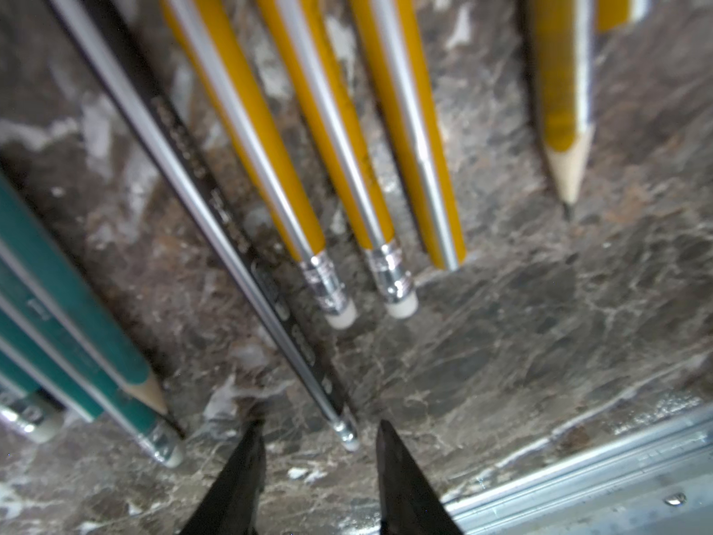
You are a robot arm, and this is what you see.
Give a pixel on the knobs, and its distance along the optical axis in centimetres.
I don't see any knobs in this image.
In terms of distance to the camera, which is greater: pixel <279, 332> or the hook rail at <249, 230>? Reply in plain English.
No hook rail in view, so I can't say.
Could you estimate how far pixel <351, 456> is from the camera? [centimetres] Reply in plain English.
The camera sees pixel <351, 456> at a depth of 11.3 cm.
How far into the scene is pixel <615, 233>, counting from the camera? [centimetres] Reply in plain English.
The camera's distance to pixel <615, 233> comes out to 7.6 cm.
